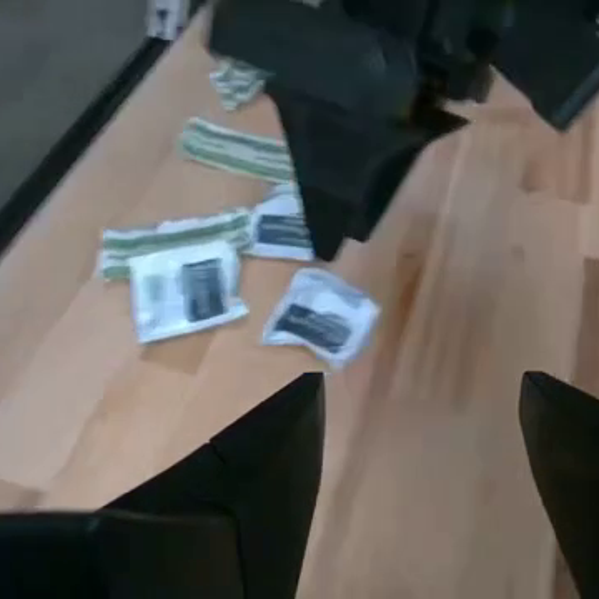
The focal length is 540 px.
How far is the small white packet located at column 182, row 277 from the end effector fingertips (millimeters)? Just the number.
=> 217
